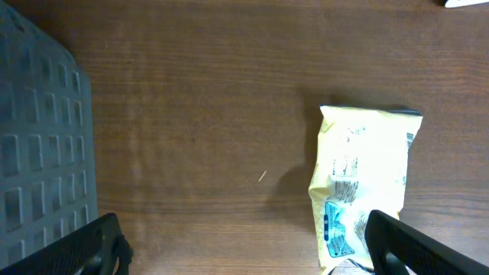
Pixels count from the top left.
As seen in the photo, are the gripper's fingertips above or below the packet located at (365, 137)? The gripper's fingertips appear below the packet located at (365, 137) in the photo.
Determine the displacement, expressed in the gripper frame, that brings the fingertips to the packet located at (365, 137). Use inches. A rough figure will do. The fingertips will meet the packet located at (365, 137) after a gripper-frame move of 6 inches right, 2 inches down and 8 inches forward.
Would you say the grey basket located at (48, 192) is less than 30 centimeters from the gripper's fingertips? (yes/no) yes
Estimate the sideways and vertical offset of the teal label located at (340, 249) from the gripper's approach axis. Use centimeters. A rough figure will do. The gripper should go 10 centimeters right and 16 centimeters down.
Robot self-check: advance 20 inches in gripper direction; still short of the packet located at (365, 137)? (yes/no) no
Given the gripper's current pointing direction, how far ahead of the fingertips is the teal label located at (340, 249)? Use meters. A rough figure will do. Approximately 0.12 meters.
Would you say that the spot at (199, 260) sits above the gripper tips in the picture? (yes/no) No.
